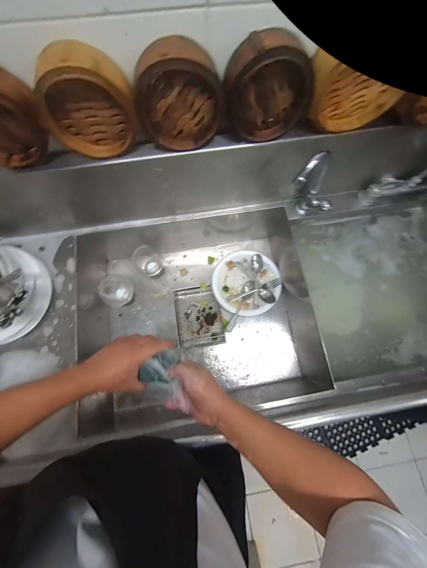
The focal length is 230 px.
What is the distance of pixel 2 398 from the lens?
0.315 metres

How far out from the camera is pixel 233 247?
0.872 metres

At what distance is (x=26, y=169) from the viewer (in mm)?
441

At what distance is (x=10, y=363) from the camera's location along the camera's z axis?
55.7 cm

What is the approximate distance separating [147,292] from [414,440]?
64.68 inches

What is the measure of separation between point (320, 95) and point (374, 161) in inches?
12.21

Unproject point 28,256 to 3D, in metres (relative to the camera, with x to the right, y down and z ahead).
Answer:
(-0.453, -0.067, 0.563)

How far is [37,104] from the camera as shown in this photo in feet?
1.129

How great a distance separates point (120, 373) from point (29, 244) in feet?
1.627

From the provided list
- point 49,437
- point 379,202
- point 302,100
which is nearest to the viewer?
point 302,100

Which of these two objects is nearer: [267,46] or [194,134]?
[267,46]

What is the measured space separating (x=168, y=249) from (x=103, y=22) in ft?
1.963

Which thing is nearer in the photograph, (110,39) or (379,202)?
(110,39)

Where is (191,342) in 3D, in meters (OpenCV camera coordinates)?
(-0.080, 0.207, 0.815)

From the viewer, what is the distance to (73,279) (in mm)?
614

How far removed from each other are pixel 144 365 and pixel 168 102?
0.471 m

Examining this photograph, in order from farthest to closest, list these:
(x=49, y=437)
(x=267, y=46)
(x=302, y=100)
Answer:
1. (x=49, y=437)
2. (x=302, y=100)
3. (x=267, y=46)

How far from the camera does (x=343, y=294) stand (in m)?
0.758

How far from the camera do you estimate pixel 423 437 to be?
126.1 centimetres

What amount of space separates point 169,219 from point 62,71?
0.372m

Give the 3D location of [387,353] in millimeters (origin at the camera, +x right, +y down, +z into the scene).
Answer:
(459, 183, 605)

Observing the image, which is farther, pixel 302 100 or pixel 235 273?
pixel 235 273

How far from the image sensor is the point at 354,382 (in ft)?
1.815
